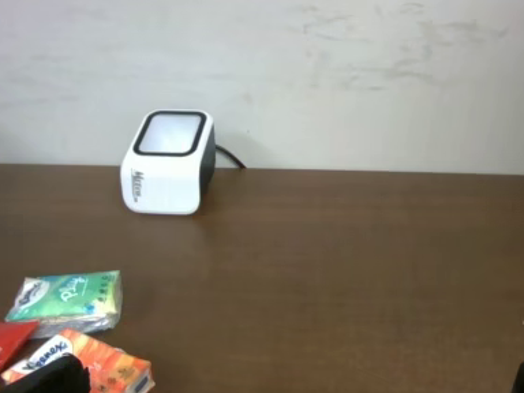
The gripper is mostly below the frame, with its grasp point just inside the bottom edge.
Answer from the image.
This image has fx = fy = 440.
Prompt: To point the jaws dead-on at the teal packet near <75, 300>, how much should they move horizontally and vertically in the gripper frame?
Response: Left 16.9 centimeters, then down 12.3 centimeters.

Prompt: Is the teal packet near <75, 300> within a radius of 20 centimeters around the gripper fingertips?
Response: No.

